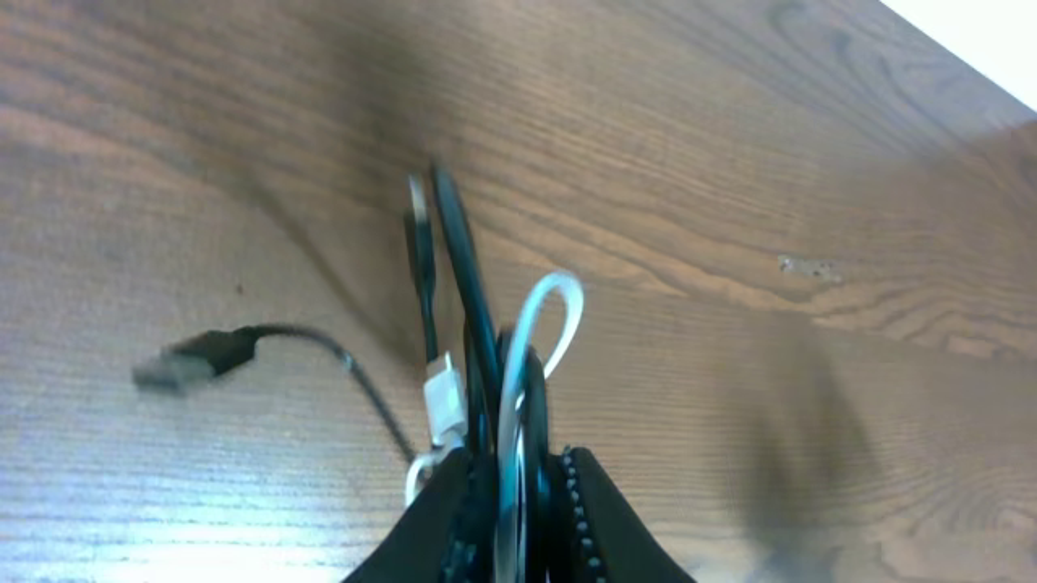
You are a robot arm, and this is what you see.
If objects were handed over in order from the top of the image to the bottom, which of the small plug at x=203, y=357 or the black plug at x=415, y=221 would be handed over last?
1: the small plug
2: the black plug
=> 1
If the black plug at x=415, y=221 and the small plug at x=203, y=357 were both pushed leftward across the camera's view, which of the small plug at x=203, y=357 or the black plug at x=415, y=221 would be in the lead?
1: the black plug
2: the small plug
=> 2
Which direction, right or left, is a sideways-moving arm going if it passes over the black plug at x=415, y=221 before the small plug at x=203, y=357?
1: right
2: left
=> 2
